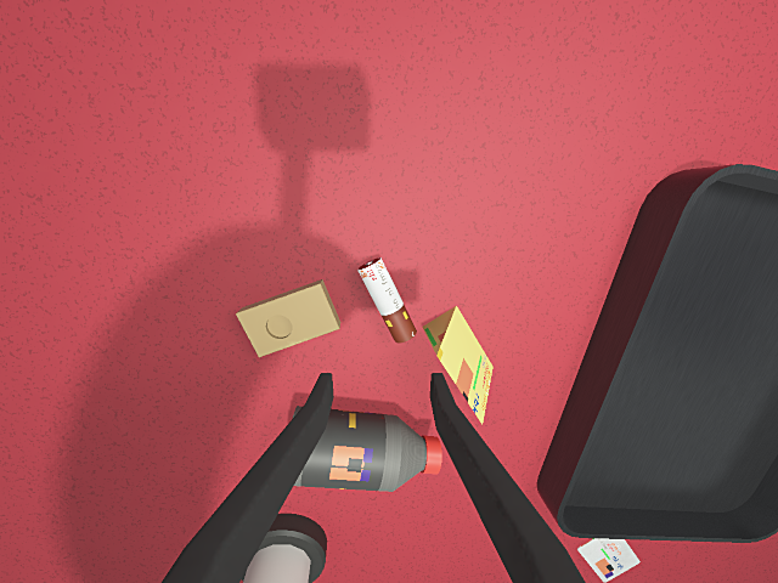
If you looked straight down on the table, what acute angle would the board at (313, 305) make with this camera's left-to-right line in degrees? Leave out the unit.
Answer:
19
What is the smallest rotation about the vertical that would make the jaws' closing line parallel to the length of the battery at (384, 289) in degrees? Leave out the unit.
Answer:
65
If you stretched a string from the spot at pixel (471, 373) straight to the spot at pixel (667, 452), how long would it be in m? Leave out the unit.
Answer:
0.28
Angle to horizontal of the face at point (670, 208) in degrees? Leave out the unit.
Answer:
90
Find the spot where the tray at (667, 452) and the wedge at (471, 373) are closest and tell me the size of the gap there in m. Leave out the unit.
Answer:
0.09
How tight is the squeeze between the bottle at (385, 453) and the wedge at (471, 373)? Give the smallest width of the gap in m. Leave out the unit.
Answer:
0.04
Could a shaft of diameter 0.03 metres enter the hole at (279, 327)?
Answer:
No
